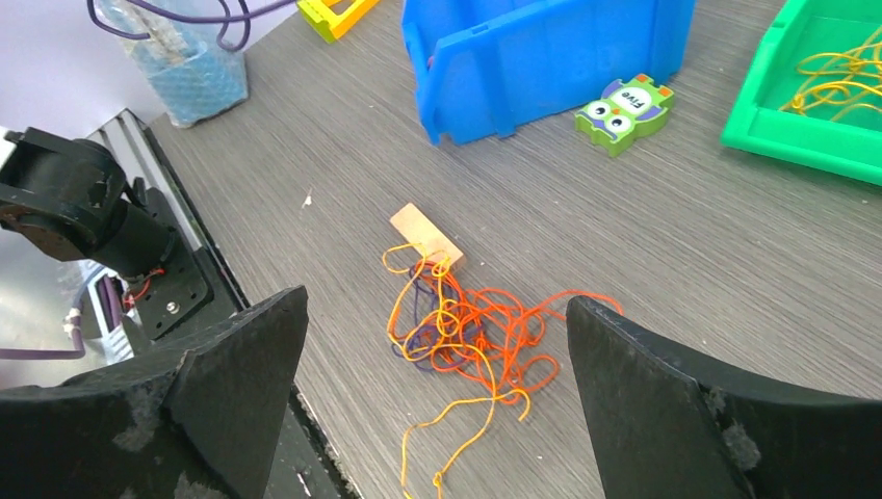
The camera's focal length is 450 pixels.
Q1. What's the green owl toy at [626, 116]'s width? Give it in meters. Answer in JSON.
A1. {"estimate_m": 0.068}

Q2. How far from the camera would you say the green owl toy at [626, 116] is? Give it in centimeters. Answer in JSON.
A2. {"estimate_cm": 36.0}

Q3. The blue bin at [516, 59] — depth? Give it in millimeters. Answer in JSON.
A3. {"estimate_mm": 345}

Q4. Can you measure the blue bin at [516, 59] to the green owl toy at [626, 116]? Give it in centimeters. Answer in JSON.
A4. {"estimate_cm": 10.1}

